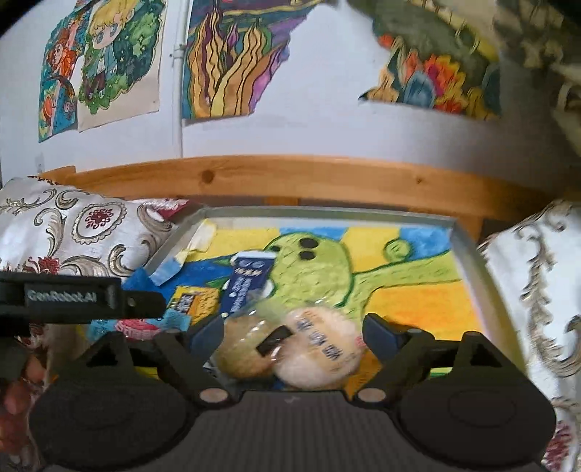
distance camera pixel column 510, row 211
(a) 18.9 cm
(b) 12.4 cm
(c) 8.1 cm
(d) 28.8 cm
Answer: (d) 28.8 cm
Tell me: the tray at pixel column 326, row 214 or the stick pack at pixel column 247, row 287, which is nearer the camera?
(a) the tray
(b) the stick pack
Answer: (b) the stick pack
Please report the distance between the lens and pixel column 153, row 205.
(a) 5.6 cm
(b) 33.9 cm
(c) 18.6 cm
(d) 10.2 cm
Answer: (b) 33.9 cm
